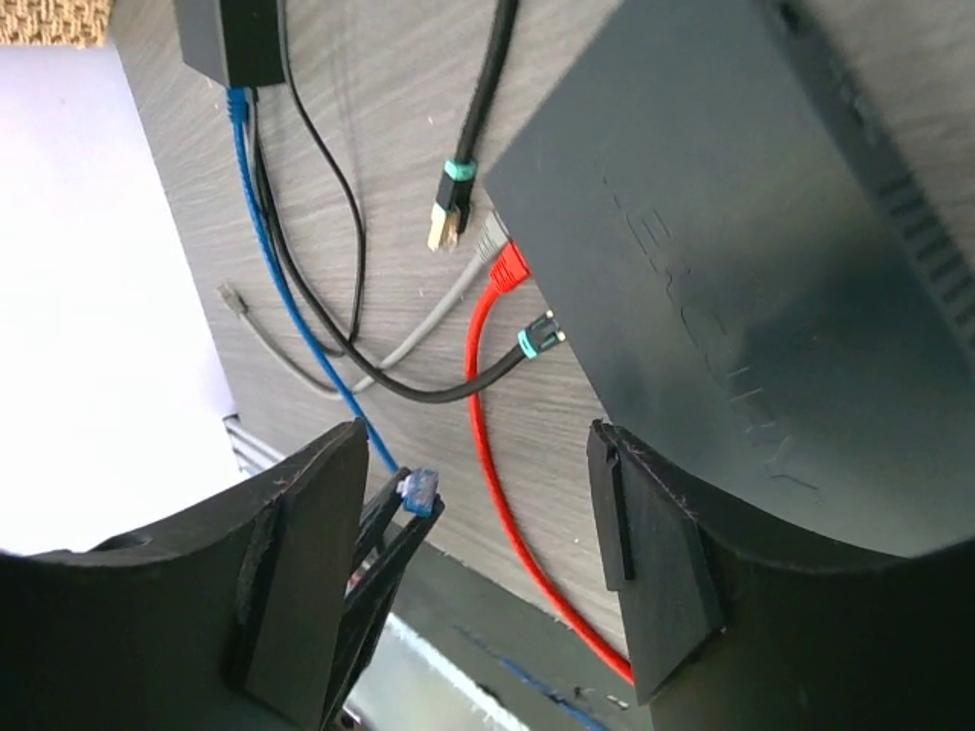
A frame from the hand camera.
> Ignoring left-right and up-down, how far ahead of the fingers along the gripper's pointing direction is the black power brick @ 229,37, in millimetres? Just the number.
245
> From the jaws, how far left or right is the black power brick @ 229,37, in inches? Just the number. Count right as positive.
-5.3
